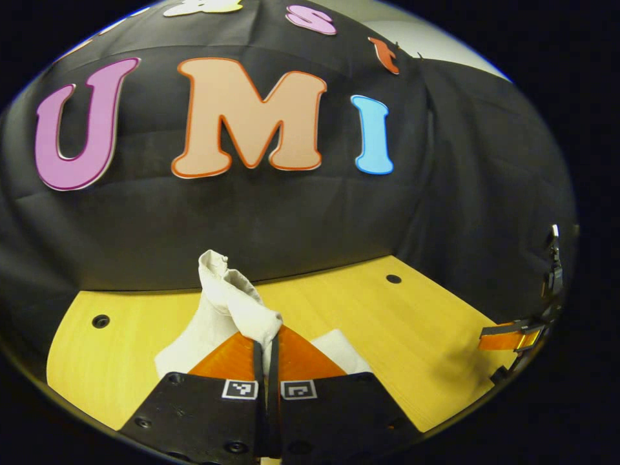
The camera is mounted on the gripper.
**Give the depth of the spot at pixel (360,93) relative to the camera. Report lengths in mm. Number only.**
434

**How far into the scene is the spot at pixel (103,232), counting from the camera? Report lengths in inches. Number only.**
10.5

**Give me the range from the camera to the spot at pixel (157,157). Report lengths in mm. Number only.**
273

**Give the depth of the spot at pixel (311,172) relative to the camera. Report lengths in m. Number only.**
0.446

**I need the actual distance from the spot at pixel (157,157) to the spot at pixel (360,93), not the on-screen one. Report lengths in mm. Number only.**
530

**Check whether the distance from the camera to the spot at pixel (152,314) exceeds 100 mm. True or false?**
True

